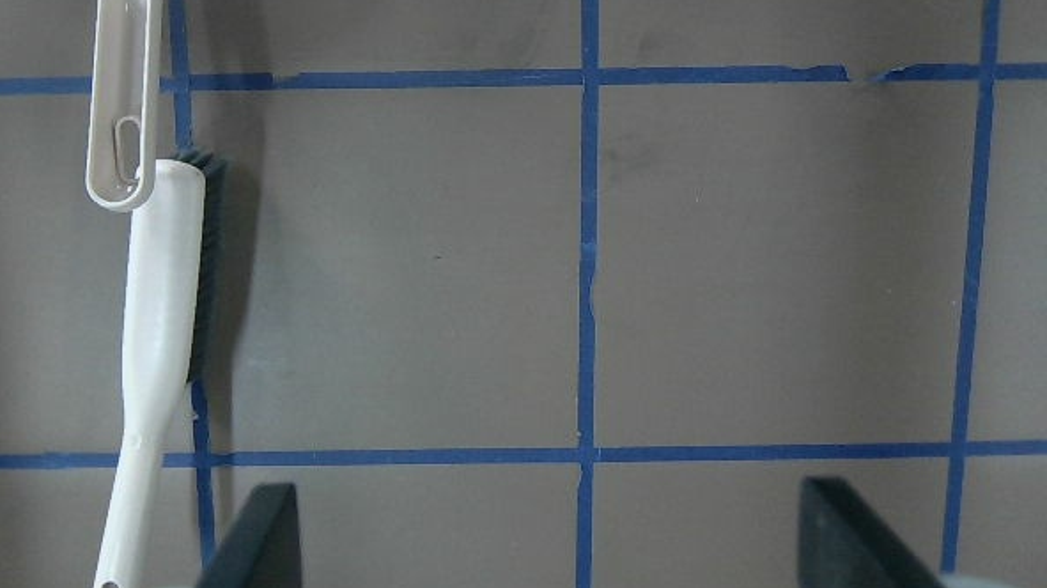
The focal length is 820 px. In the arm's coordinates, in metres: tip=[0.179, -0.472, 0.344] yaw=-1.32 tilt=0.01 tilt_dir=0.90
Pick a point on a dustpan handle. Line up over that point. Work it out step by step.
Dustpan handle: at (128, 34)
Where the gripper would land: (510, 251)
Gap right in the picture ≈ -0.194 m
Gap up in the picture ≈ 0.126 m
Picture right, in the arm's axes = (cos(yaw), sin(yaw)) = (cos(-1.32), sin(-1.32)) = (0.248, -0.969)
Picture up, in the arm's axes = (-sin(yaw), cos(yaw)) = (0.969, 0.248)
Move = gap right * picture right + gap up * picture up = -0.194 * (0.248, -0.969) + 0.126 * (0.969, 0.248) = (0.074, 0.219) m
New position = tip + move = (0.179, -0.472) + (0.074, 0.219) = (0.253, -0.253) m
Length of the move = sqrt(0.074^2 + 0.219^2) = 0.231 m
Already lined up (within 0.02 m)? 0.231 >= 0.02, so no
